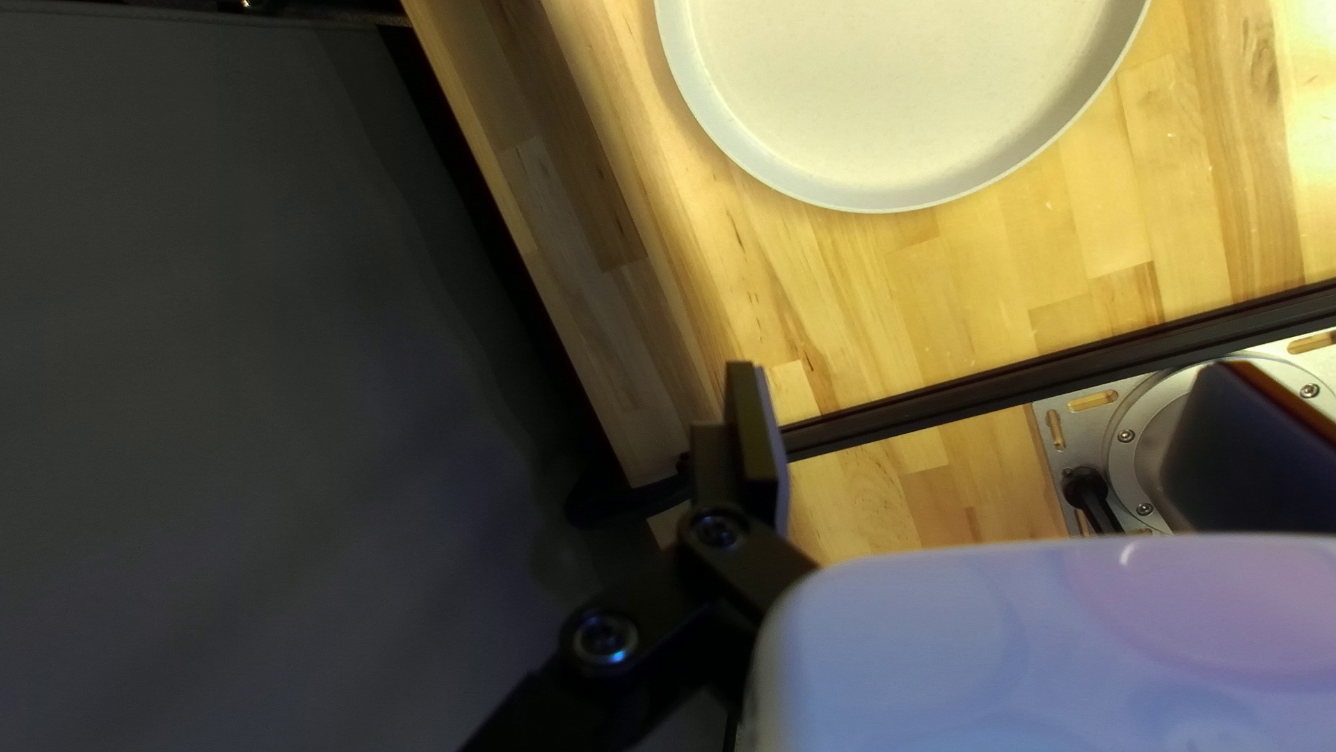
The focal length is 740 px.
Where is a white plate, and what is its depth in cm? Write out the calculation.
Pixel: (897, 95)
Edges: (689, 106), (1087, 106)
Size in the image = 1087 - 689 = 398 px
Physical size ≈ 21.4 cm
Depth = focal length · physical size / size in the image = 740 · 21.4 / 398 = 39.8 cm
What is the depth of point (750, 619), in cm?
9.4
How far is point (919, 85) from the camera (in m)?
0.414
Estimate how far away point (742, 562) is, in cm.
9.8
